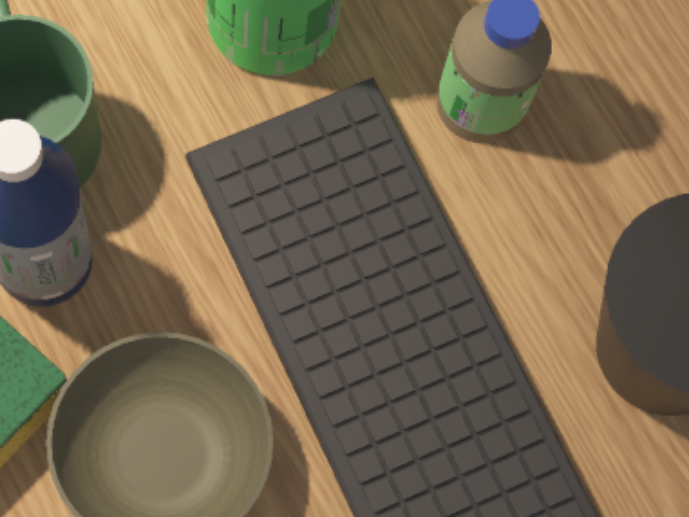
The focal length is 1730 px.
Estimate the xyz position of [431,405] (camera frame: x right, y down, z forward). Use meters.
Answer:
(0.051, 0.088, 1.036)

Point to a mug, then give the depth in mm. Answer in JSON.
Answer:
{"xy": [22, 85], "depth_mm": 1097}

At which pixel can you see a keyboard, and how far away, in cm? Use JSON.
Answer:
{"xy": [440, 447], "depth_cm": 102.8}

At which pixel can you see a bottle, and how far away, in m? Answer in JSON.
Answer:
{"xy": [31, 214], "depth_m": 0.925}

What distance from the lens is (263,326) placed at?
3.484 feet

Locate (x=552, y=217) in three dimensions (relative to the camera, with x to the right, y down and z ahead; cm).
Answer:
(13.0, -2.5, 109.9)

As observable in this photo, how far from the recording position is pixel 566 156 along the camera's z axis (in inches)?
43.84

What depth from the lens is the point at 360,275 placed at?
3.486ft

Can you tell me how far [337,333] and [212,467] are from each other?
4.34 inches

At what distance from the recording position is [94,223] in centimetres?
107.5

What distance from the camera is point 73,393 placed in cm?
100.6

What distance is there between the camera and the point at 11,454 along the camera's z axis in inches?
40.14

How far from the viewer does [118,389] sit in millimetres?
1029

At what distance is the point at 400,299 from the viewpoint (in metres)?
1.059
